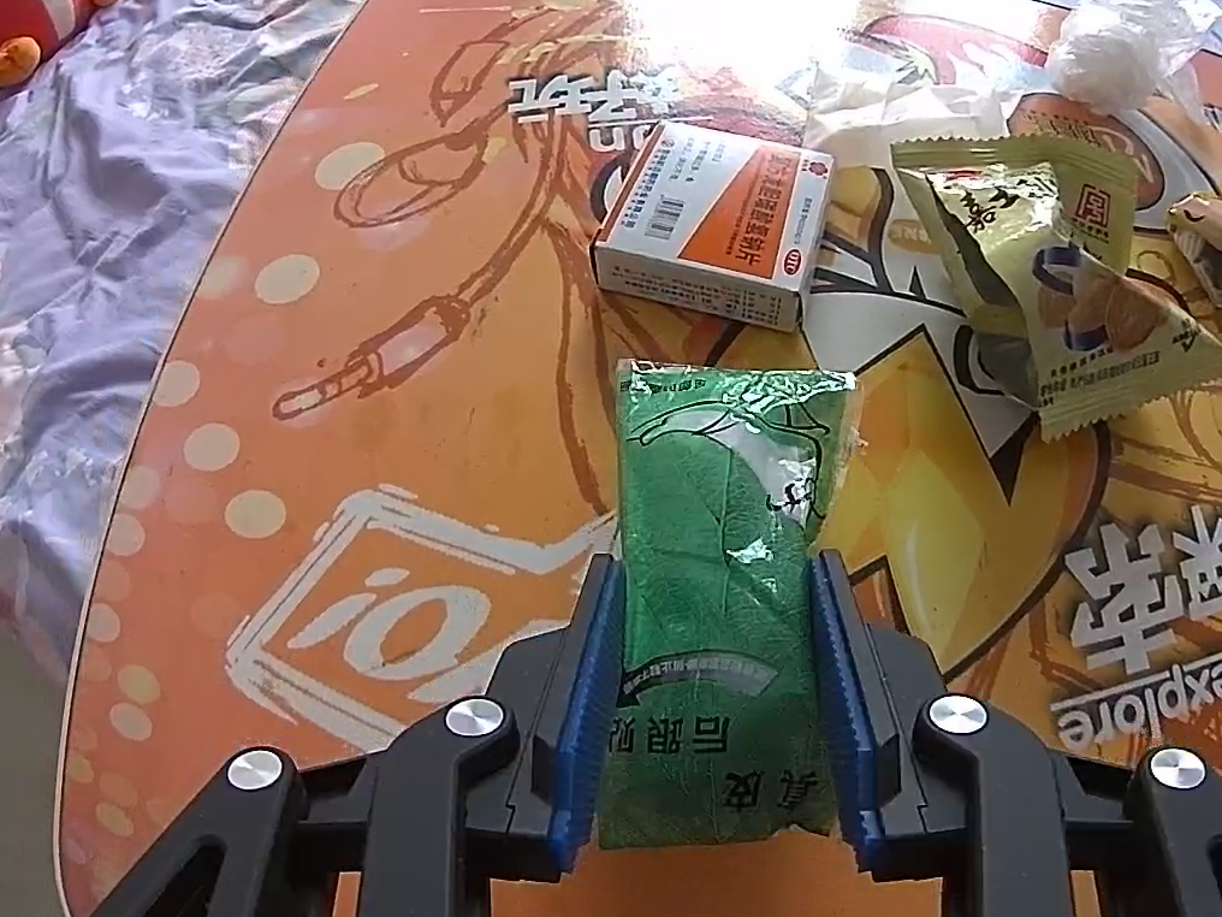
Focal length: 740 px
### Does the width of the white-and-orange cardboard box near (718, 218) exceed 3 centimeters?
Yes

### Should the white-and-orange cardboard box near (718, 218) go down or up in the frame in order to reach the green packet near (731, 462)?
Down

